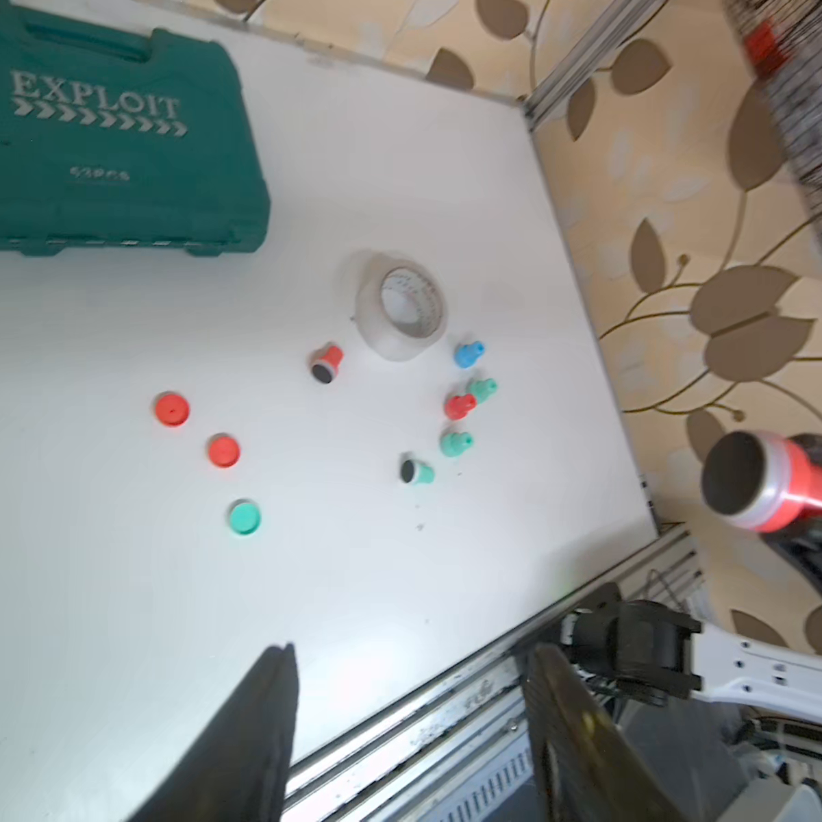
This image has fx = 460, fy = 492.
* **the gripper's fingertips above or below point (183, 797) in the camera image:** Above.
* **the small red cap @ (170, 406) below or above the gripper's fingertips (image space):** Above.
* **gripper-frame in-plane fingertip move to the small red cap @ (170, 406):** 20.8 cm to the left, 8.7 cm down.
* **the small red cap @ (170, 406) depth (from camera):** 39.4 cm.
